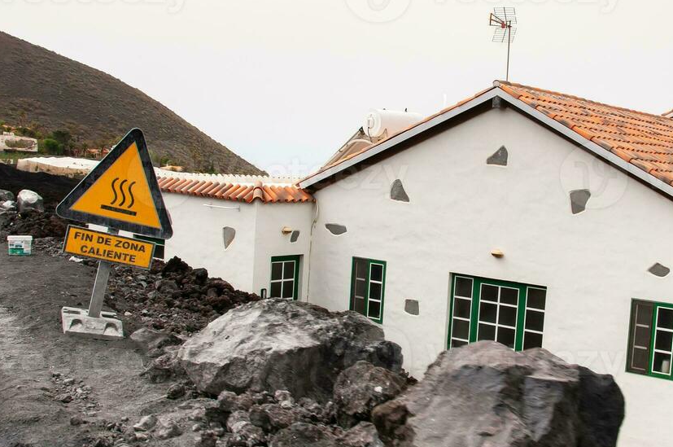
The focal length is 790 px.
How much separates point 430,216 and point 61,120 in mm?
58722

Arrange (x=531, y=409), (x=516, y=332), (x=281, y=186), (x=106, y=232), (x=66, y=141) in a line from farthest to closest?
(x=66, y=141) → (x=281, y=186) → (x=516, y=332) → (x=106, y=232) → (x=531, y=409)

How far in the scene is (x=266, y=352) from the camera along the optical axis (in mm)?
7745

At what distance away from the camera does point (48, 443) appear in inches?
260

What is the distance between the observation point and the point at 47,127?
60280 mm

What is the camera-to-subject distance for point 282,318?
8.37 meters

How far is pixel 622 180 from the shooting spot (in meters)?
10.3

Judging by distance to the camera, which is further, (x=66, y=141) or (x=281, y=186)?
(x=66, y=141)

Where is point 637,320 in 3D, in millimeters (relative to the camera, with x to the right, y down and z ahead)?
(4013, 1301, 10114)

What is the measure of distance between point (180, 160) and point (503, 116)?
1954 inches

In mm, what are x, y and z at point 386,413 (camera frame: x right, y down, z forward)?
(379, 1390, 5800)

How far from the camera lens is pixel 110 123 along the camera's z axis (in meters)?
70.6

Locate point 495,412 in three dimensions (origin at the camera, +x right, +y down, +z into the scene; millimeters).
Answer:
(1098, 1305, 5366)

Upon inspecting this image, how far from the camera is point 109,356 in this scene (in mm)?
8640

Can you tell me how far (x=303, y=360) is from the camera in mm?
7901

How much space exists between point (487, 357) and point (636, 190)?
5407 mm

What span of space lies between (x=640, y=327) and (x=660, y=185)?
75.6 inches

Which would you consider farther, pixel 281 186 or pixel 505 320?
pixel 281 186

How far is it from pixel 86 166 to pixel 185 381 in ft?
94.9

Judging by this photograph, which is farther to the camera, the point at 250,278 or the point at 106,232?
the point at 250,278

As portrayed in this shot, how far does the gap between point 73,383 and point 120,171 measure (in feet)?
8.32

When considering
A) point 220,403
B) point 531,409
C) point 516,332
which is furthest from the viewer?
point 516,332

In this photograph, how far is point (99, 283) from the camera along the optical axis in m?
9.37
